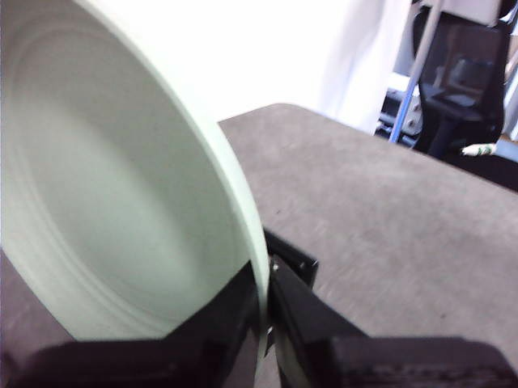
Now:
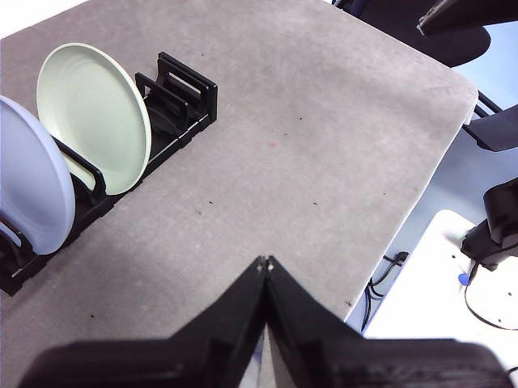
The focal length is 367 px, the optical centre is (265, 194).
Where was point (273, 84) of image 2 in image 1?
[384, 256]
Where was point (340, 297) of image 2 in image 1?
out of view
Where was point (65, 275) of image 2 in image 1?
out of view
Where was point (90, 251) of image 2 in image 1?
out of view
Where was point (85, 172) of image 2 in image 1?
out of view
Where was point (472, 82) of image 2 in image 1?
out of view
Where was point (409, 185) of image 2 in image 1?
out of view
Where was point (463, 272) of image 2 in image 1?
out of view
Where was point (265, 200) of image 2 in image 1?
out of view
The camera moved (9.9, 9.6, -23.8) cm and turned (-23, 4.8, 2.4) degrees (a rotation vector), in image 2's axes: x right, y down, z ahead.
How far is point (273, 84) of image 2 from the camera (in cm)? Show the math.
In image 1: (384, 256)
Lens distortion: small
With the camera's turn undone = (384, 256) rotated by (23, -4.8, -2.4) degrees = (351, 102)
Disparity in x = 351 − 273 = 78 px
Pixels from centre = 351 − 265 = 86 px
Depth = (focal length × move right − pixels from centre × move ahead) ÷ disparity = (367 × 9.9 − 86 × (-23.8)) ÷ 78 = (3633.3 − (-2046.8)) ÷ 78 = 5680.1 ÷ 78 = 72.8 cm
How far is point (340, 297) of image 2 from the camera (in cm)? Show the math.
In image 1: out of view, so can't triangulate
Depth by eye ≈ 50.8 cm
